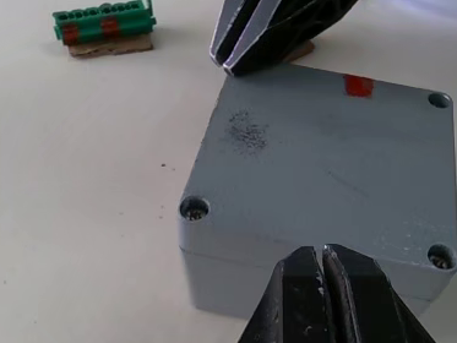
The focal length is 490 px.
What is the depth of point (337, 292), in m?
0.08
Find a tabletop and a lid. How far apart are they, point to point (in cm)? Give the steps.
Tabletop: pixel (30, 250), depth ~ 18.1 cm
Lid: pixel (328, 164), depth ~ 14.2 cm
Difference across the image ~ 11.1 cm
Depth difference = 18.1 - 14.2 = 3.9 cm
Total distance = sqrt(difference across the image**2 + depth difference**2) = sqrt(11.1**2 + 3.9**2) = 11.8 cm
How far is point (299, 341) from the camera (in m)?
0.07
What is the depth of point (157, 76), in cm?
24.1
